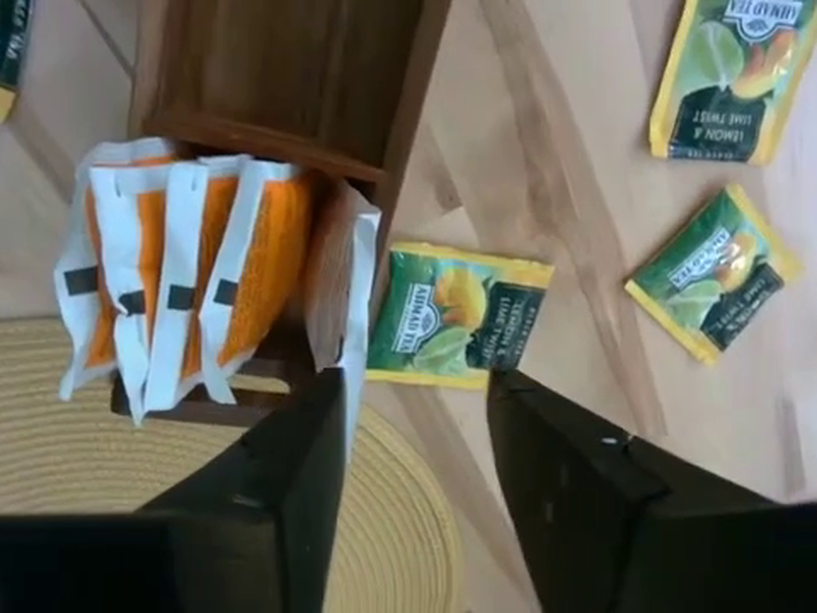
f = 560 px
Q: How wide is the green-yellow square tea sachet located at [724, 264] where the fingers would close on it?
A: I'd estimate 6.5 centimeters.
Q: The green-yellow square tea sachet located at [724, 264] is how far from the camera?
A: 26.0 centimeters or so.
